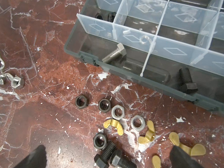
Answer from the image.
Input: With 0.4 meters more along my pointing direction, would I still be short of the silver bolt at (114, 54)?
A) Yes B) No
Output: B
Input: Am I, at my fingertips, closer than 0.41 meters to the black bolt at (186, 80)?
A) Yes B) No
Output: A
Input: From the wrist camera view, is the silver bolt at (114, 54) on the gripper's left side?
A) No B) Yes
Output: A
